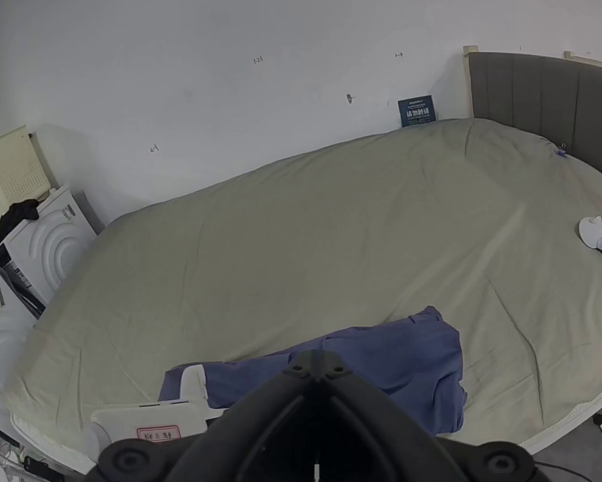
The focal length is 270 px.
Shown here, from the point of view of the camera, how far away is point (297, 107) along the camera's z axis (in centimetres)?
111.8

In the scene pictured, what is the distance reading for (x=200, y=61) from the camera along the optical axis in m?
0.979

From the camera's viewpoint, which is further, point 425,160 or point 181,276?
point 425,160

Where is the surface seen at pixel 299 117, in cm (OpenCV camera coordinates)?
(-1.4, -56.2, 114.2)

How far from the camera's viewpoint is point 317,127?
116.9 centimetres

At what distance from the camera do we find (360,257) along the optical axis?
51.1 cm

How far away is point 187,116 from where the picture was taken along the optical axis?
1.122 meters

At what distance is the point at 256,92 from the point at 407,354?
3.836 feet

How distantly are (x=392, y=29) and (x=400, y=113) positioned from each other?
1.341ft

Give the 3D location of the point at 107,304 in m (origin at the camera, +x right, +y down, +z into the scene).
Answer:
(-0.573, 0.188, 0.654)

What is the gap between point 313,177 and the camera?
0.884 metres

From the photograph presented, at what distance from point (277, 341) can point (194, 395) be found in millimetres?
202

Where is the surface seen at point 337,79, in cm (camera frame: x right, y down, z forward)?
(15.0, -71.3, 104.3)

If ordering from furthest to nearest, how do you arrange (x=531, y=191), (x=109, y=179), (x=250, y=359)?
1. (x=109, y=179)
2. (x=531, y=191)
3. (x=250, y=359)

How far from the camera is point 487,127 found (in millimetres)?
815

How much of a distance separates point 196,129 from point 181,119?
0.303 feet

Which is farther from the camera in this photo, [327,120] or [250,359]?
[327,120]

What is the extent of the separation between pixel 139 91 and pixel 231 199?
0.786 meters

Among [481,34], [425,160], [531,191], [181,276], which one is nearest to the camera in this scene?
[531,191]

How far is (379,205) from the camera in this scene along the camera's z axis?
629 mm

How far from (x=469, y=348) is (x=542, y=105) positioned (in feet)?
2.707

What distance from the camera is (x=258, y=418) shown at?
6.3 cm

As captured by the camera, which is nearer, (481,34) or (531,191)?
(531,191)
